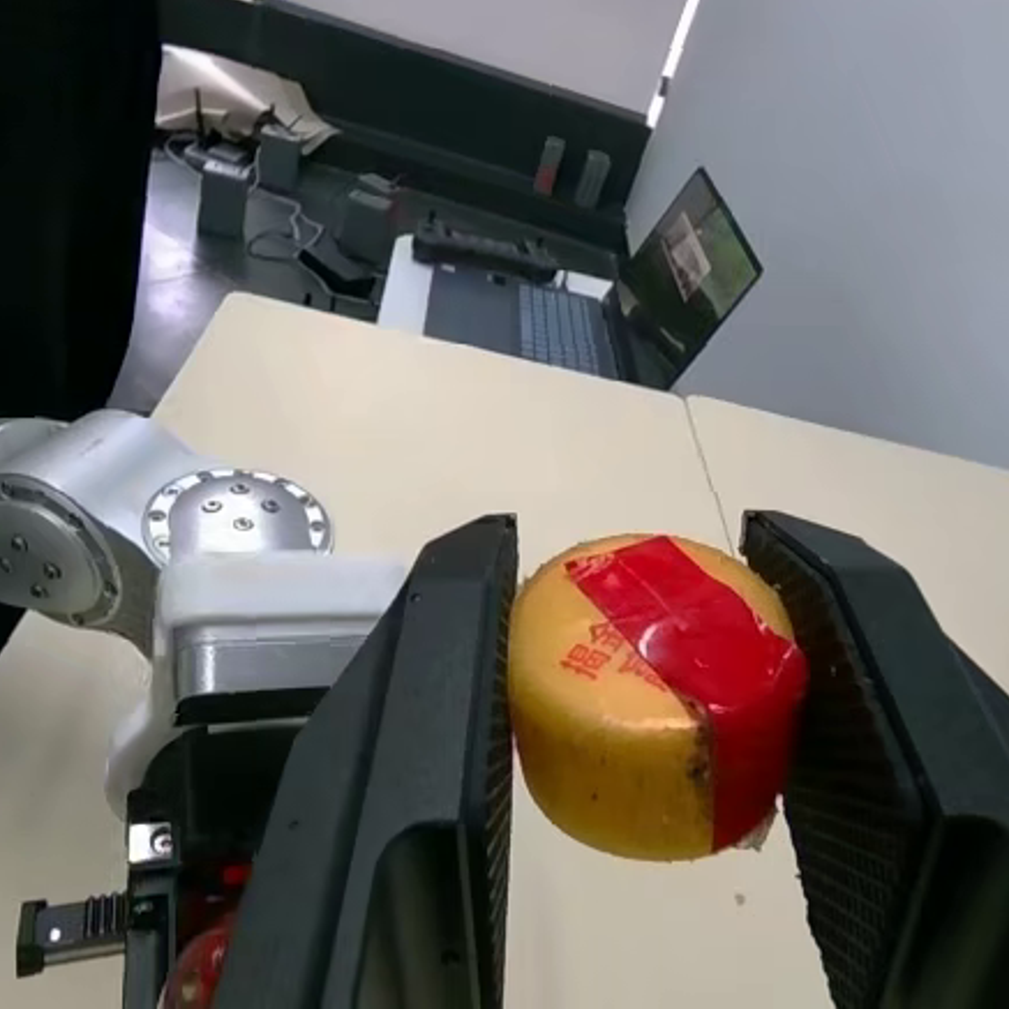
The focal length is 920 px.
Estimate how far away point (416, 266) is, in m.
1.087
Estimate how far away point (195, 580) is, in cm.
18.8
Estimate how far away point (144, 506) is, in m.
0.257
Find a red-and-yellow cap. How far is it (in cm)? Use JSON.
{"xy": [654, 696], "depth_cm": 7.3}
